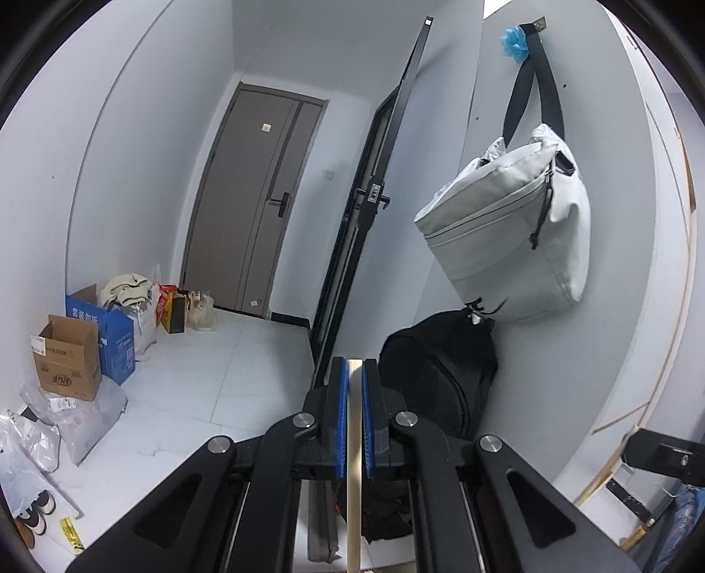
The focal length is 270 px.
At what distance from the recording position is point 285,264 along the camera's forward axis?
86.88 inches

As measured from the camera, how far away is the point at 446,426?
32.3 centimetres

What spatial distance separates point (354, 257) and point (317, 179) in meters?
1.544

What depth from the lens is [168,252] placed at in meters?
1.767

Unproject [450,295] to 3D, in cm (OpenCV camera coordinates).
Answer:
(21.8, -1.3, 57.1)

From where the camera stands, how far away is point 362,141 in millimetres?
2047

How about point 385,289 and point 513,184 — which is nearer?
point 513,184

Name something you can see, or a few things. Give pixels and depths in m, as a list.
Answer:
- pale wooden chopstick (354, 485): 0.104 m
- grey bag (507, 229): 0.243 m

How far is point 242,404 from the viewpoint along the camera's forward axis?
3.640 feet

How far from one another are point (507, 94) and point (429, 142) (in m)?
0.404

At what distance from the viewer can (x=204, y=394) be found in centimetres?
106.0

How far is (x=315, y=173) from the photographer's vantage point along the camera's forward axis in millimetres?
2058

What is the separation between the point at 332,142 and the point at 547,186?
7.255 feet

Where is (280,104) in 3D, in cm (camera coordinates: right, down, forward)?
(-60.8, -167.2, 181.8)

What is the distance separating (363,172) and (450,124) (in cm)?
130.2

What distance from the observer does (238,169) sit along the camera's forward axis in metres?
1.914

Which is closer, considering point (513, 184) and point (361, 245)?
point (513, 184)

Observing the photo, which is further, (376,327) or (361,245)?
(376,327)
